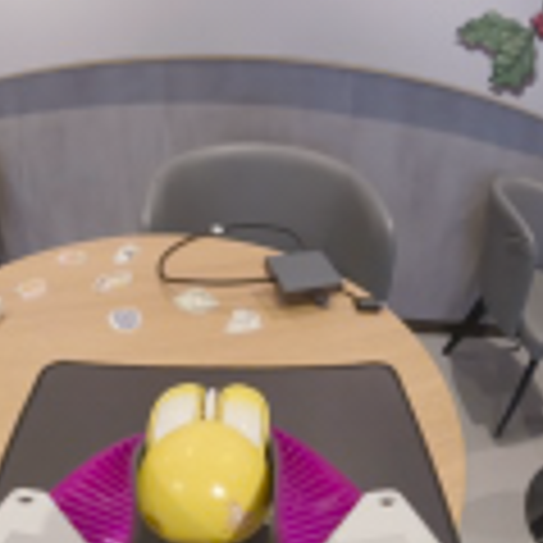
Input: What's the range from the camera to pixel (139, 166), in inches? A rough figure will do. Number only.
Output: 54
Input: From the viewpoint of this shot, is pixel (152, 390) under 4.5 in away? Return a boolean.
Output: False
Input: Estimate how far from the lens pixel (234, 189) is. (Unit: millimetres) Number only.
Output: 1145
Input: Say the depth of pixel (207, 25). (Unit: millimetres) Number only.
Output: 1101
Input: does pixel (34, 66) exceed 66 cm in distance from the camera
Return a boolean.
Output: True
